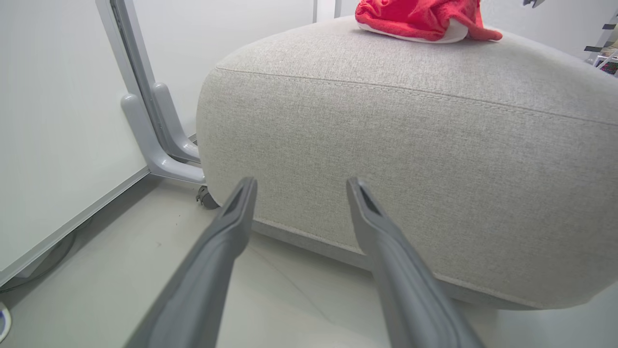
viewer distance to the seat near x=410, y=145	0.23 metres
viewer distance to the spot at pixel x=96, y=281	0.40 metres
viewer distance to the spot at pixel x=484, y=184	0.22 metres
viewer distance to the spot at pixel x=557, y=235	0.21 metres
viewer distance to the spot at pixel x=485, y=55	0.24 metres
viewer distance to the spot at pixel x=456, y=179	0.22 metres
